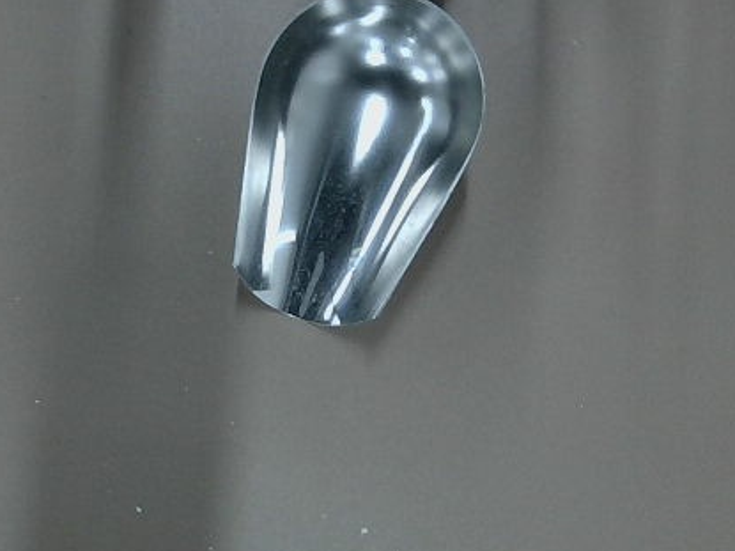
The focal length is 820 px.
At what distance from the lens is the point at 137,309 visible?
0.375m

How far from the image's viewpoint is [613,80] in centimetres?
39.3

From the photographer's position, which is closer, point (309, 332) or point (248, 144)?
point (248, 144)

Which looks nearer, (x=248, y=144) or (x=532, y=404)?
(x=248, y=144)

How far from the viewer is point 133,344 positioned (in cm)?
37.4

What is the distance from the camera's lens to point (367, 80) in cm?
35.9

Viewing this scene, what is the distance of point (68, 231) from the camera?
37.5 cm

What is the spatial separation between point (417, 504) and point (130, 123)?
8.70 inches

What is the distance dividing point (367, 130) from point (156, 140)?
0.102 meters

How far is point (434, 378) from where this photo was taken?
38.0 centimetres

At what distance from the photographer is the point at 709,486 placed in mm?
384

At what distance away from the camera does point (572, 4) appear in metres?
0.394

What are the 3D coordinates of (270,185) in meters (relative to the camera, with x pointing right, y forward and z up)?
(-0.043, 0.355, 0.040)

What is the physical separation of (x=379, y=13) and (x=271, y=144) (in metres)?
0.072

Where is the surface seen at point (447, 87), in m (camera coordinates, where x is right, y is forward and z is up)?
(0.034, 0.352, 0.080)

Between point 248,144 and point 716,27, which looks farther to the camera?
point 716,27

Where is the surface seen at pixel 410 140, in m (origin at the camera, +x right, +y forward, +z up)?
(0.018, 0.360, 0.059)

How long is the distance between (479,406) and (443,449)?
0.082 ft

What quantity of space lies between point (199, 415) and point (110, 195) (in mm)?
111

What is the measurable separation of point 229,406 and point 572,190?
18.8 cm

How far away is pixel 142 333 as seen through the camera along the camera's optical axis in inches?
14.73
